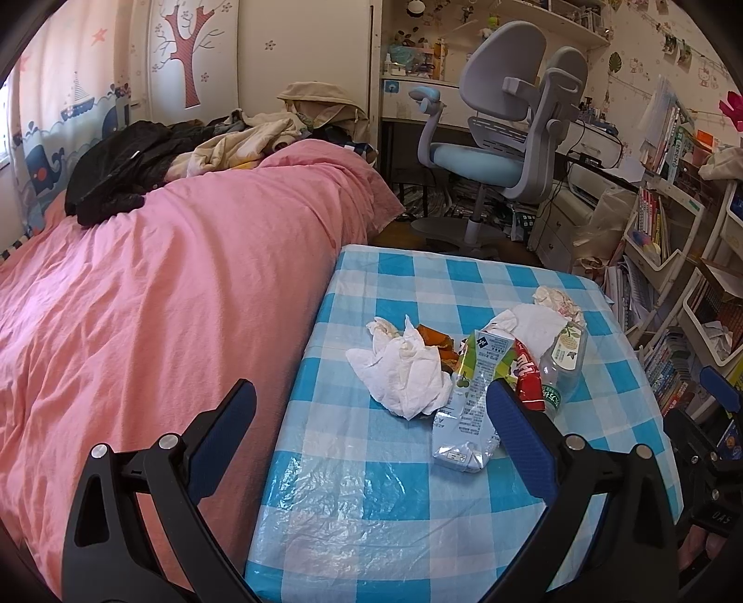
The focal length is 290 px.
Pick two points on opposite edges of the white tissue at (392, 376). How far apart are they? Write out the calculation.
True span ≈ 7.2 cm
Edge pixels: (371, 396), (426, 346)
Apparent span = √((426 − 371)² + (396 − 346)²) = 74 px
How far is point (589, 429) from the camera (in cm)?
23.1
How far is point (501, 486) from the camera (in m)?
0.199
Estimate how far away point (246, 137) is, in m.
0.689
